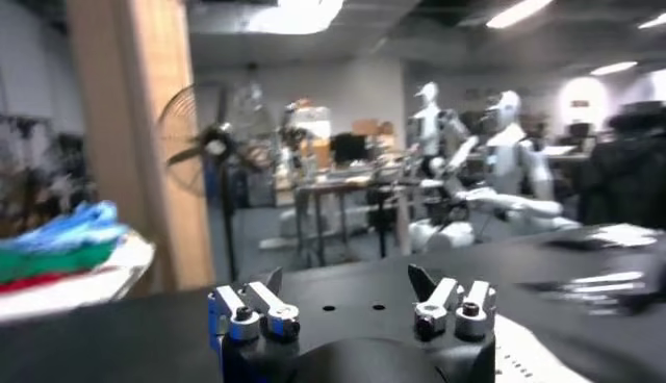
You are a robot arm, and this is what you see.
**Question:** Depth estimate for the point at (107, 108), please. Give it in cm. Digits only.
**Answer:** 139.7

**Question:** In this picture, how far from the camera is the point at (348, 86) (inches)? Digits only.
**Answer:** 275.7

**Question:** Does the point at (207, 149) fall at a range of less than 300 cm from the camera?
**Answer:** yes

